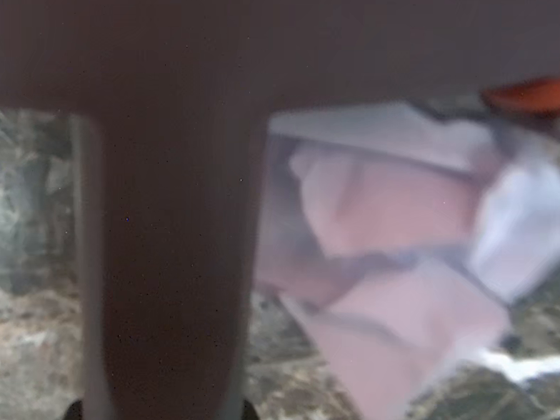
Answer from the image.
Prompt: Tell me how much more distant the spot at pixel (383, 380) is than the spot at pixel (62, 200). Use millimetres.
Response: 48 mm

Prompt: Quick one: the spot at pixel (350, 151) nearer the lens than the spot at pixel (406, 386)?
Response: Yes

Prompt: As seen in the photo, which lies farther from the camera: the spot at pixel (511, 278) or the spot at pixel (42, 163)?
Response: The spot at pixel (511, 278)

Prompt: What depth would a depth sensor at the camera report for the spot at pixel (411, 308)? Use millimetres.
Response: 113 mm

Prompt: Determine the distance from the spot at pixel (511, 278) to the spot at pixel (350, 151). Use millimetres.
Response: 49 mm

